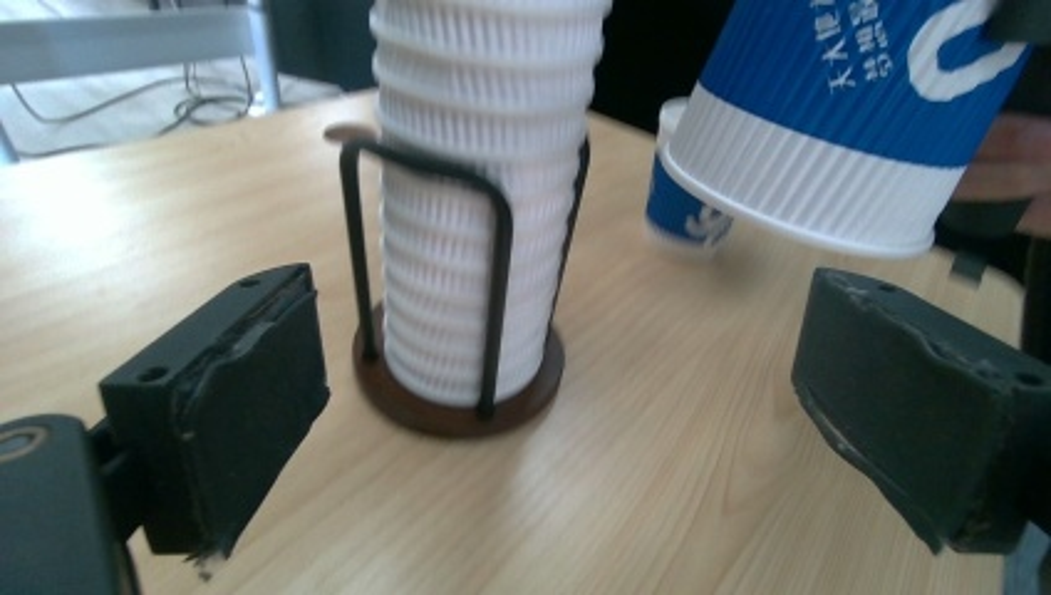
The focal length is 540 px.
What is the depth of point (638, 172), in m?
0.505
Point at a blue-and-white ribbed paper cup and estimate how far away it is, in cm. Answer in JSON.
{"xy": [851, 90], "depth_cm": 12.2}
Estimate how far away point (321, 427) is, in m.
0.242
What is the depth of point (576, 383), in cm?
28.4
